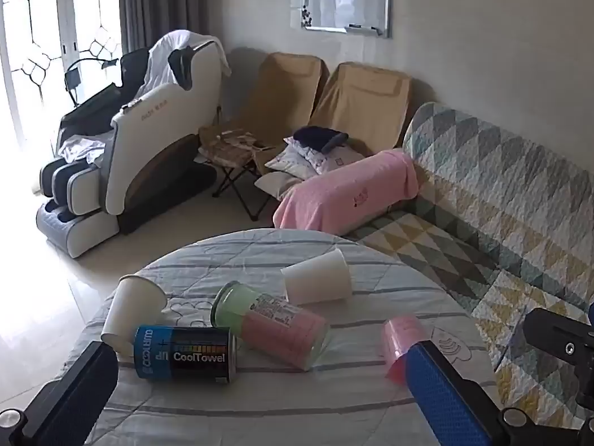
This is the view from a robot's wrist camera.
Longest side of the white paper cup @ (321, 278) — how long?
[1] 0.46 meters [2] 0.27 meters [3] 0.09 meters [4] 0.15 meters
3

How wide do my fingers need to spread to hold the white paper cup @ (321, 278)?
[1] 0.06 meters [2] 0.09 meters
1

Tell me which of the white paper cup @ (321, 278) and the blue can is more distant from the lens.
[1] the blue can [2] the white paper cup
2

